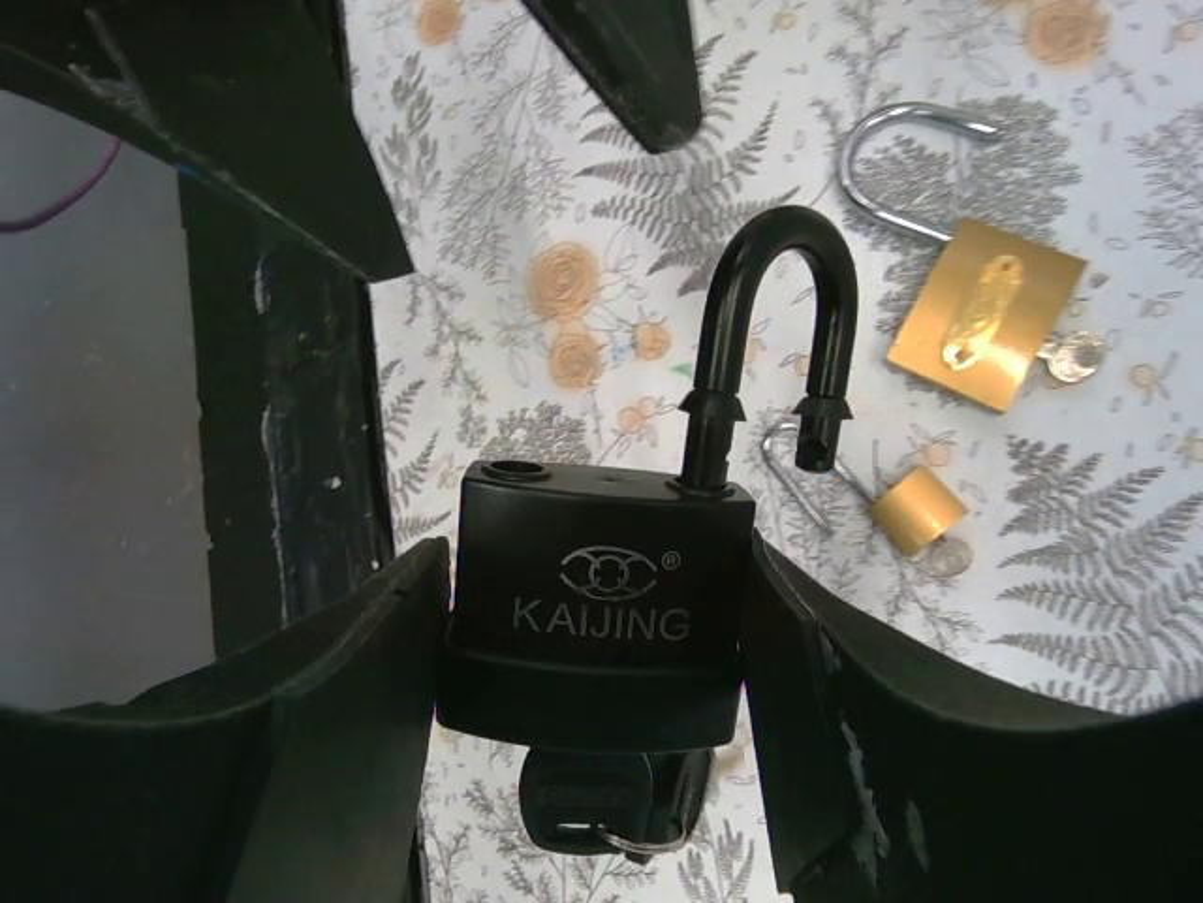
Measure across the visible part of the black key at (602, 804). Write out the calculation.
Actual size: about 2.5 cm
Endpoints: (520, 800), (650, 807)
Size in pixels = sqrt((650 - 520)^2 + (807 - 800)^2) = 130 px
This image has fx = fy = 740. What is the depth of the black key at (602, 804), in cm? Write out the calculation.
Depth = focal length * actual size / size in pixels = 740 * 2.5 / 130 = 14.2 cm
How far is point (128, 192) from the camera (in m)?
0.486
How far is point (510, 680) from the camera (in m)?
0.128
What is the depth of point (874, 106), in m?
0.325
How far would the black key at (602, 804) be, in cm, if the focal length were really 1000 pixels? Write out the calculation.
Depth = focal length * actual size / size in pixels = 1000 * 2.5 / 130 = 19.2 cm
